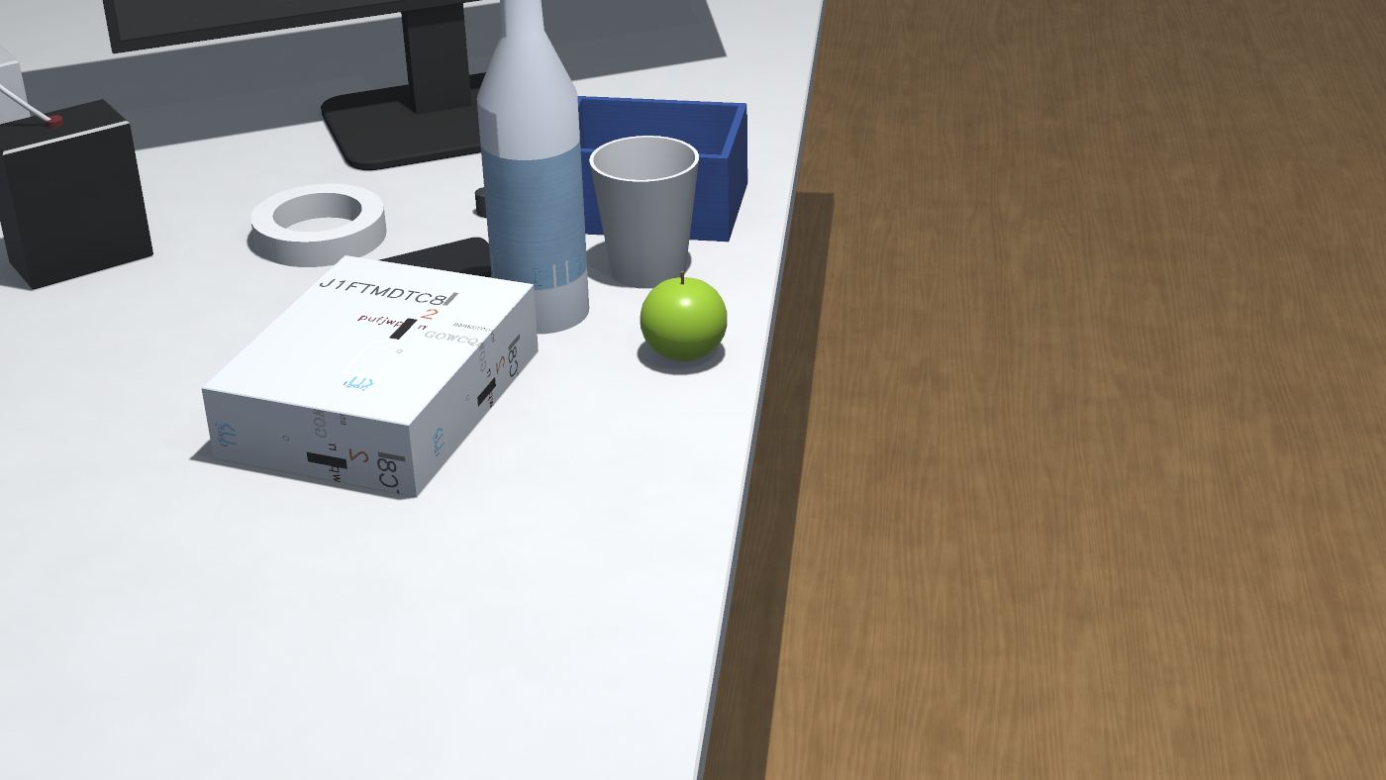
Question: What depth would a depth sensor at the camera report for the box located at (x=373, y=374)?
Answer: about 4.7 feet

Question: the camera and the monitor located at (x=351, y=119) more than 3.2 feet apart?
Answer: yes

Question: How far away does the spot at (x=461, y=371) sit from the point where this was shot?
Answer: about 4.7 feet

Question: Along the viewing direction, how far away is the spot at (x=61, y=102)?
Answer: about 6.6 feet

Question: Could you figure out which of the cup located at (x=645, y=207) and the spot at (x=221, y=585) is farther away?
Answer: the cup located at (x=645, y=207)

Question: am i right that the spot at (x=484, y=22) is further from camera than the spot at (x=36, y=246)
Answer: yes

